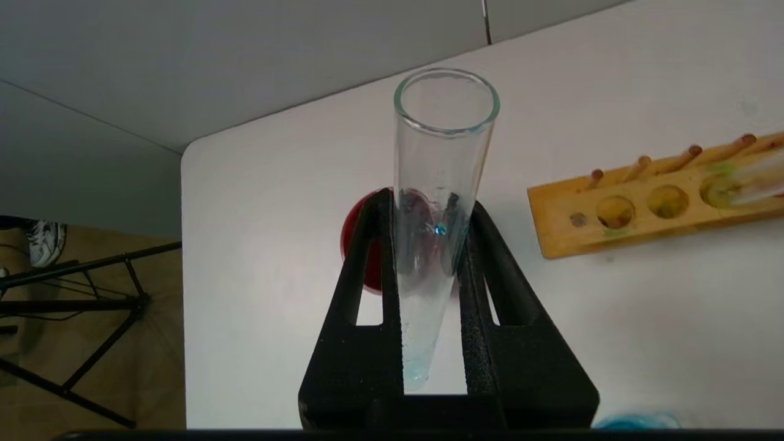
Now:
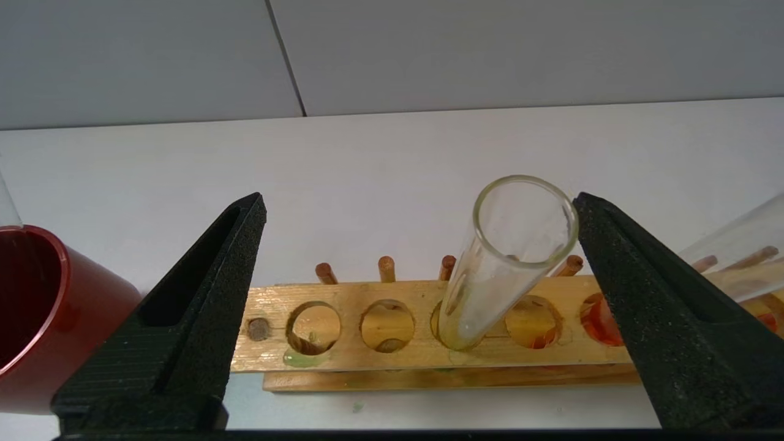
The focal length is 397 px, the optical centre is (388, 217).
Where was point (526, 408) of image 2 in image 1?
[745, 238]
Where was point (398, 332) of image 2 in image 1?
[672, 204]
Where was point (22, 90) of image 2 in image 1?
[279, 86]
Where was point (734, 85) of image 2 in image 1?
out of view
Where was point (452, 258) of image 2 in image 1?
[697, 147]
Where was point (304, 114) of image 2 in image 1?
[489, 42]
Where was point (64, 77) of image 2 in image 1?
[310, 69]
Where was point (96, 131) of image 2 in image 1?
[325, 102]
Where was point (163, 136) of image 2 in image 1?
[379, 92]
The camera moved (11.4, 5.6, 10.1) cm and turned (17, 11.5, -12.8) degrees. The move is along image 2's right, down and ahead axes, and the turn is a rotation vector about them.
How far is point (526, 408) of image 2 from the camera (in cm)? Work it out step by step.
Match in image 1: (745, 238)
Lens distortion: small
With the camera's turn undone = (745, 238) rotated by (-17, -11.5, 12.8) degrees = (620, 417)
Shift in x = 620 − 526 = 94 px
Pixels from centre = 620 − 388 = 232 px
Depth = (focal length × move right − pixels from centre × move ahead) ÷ shift = (397 × 11.4 − 232 × 10.1) ÷ 94 = (4525.8 − 2343.2) ÷ 94 = 2182.6 ÷ 94 = 23.2 cm
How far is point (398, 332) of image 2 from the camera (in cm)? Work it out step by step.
Match in image 1: (672, 204)
Lens distortion: small
With the camera's turn undone = (672, 204) rotated by (-17, -11.5, 12.8) degrees = (561, 371)
Shift in x = 561 − 398 = 163 px
Pixels from centre = 561 − 388 = 173 px
Depth = (focal length × move right − pixels from centre × move ahead) ÷ shift = (397 × 11.4 − 173 × 10.1) ÷ 163 = (4525.8 − 1747.3) ÷ 163 = 2778.5 ÷ 163 = 17.0 cm
